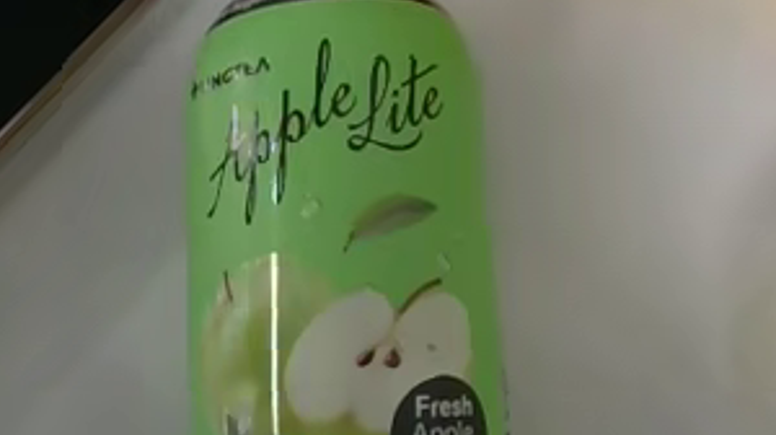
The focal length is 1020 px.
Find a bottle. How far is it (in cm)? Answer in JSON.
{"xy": [347, 433], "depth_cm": 17.6}
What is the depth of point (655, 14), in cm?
24.8
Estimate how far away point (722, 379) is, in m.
0.232
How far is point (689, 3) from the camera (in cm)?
24.8
